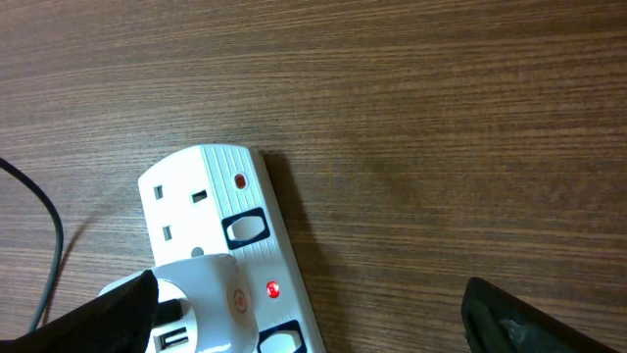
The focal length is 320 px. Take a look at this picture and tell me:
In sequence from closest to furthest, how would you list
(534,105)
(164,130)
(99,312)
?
(99,312), (534,105), (164,130)

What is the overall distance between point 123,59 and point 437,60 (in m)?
0.21

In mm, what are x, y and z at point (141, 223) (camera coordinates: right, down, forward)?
(-106, 30, 198)

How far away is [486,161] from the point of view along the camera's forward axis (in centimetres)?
14.7

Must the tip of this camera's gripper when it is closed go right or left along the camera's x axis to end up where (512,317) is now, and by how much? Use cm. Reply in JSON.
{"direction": "right", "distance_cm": 4.7}

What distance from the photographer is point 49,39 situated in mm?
250

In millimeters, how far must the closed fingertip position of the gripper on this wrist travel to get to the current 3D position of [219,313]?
41

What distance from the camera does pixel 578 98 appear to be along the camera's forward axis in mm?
140

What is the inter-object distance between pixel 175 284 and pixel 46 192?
0.588ft

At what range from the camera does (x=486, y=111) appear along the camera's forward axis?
0.15 meters

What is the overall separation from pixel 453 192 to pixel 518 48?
0.08 meters

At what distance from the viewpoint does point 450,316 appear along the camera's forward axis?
0.14 metres

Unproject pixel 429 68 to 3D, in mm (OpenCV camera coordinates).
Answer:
(61, -55, 161)

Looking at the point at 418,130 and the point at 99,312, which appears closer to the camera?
the point at 99,312

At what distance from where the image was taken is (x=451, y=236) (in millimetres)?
146

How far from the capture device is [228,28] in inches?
7.95

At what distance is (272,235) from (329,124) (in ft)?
0.22

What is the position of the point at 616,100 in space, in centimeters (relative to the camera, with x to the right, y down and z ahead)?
(13.2, -3.2, 13.6)

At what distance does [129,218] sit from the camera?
0.20 meters

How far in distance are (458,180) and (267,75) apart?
0.393 ft

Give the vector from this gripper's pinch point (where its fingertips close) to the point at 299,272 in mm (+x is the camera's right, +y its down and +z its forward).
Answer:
(-5, 12, 59)

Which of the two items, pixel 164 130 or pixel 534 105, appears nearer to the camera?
pixel 534 105

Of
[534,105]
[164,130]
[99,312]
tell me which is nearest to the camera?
[99,312]

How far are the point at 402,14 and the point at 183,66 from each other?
0.455 ft

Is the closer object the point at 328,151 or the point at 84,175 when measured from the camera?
the point at 328,151

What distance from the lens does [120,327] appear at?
7.7 centimetres

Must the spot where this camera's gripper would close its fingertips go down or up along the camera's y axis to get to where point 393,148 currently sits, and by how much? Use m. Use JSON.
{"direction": "up", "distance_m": 0.049}
